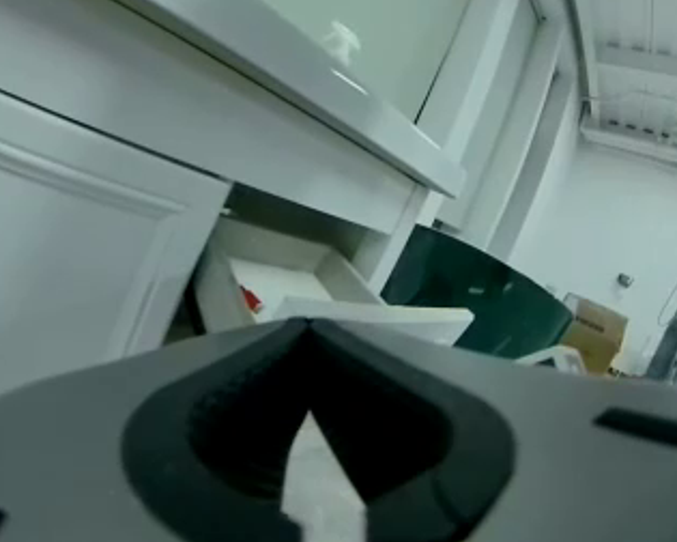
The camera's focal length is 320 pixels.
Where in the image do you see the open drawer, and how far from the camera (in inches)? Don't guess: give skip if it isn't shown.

[308, 287], 20 in

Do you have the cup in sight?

No.

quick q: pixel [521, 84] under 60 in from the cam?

No.

